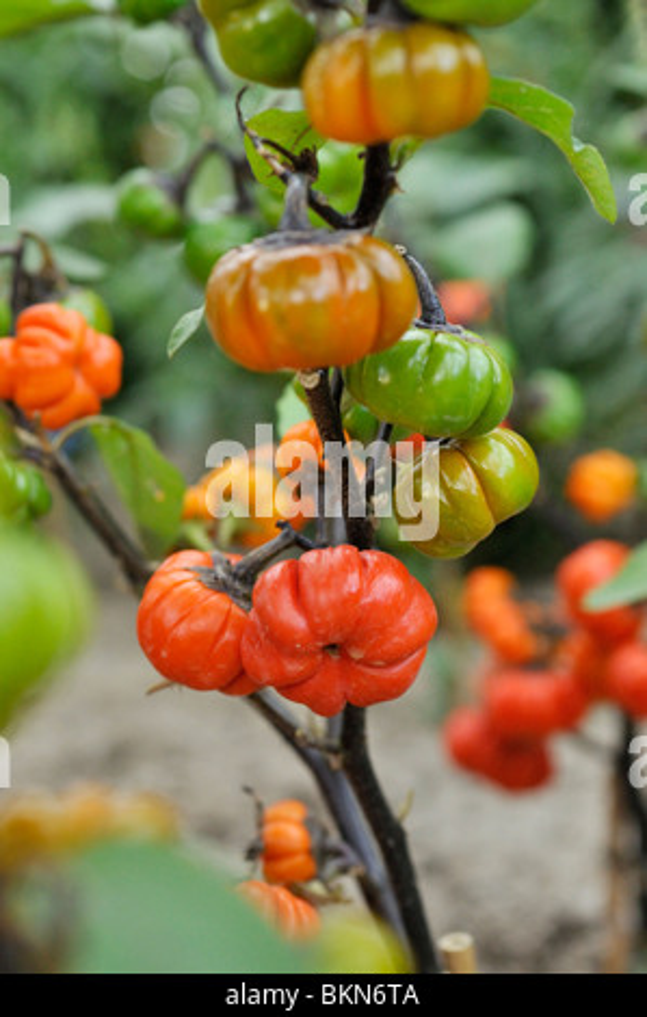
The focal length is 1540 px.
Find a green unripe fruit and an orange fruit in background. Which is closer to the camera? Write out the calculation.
Green unripe fruit: pixel (215, 243), depth ≈ 60.4 cm
Orange fruit in background: pixel (282, 909), depth ≈ 45.1 cm
Depths: 45.1 < 60.4
Closer: orange fruit in background
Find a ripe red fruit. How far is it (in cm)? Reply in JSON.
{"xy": [338, 628], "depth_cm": 41.3}
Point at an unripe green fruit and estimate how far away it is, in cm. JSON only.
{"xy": [555, 407], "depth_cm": 89.3}
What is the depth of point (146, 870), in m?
0.314
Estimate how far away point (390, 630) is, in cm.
41.4
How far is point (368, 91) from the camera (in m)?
0.365
